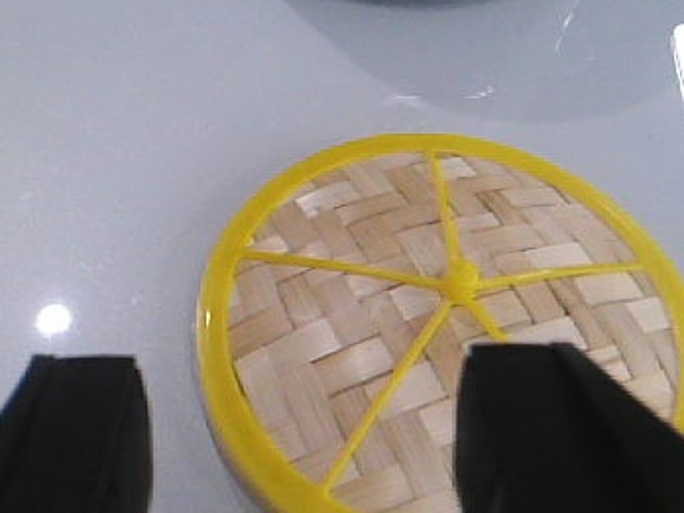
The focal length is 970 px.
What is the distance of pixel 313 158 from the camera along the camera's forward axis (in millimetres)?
471

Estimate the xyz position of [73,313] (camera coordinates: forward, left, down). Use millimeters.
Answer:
(429, 119, 25)

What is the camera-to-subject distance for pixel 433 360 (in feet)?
1.302

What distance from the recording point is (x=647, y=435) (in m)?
0.093

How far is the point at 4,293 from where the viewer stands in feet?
1.412

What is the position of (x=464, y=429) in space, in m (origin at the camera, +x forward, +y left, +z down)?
(0.114, -0.014, 0.019)

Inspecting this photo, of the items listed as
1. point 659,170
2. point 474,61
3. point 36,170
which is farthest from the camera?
point 474,61

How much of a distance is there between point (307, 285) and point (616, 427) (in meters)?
0.326

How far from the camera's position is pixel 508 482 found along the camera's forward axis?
0.095m

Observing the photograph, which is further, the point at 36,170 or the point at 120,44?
the point at 120,44

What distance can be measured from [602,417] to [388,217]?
0.344 meters

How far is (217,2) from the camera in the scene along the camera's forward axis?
1.824 ft

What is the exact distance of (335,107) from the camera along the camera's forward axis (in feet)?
1.694

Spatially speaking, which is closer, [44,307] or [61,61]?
[44,307]

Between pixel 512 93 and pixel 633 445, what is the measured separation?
461mm

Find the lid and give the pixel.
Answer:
(455, 346)

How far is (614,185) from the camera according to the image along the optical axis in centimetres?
50.3

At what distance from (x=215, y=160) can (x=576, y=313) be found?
0.625 feet
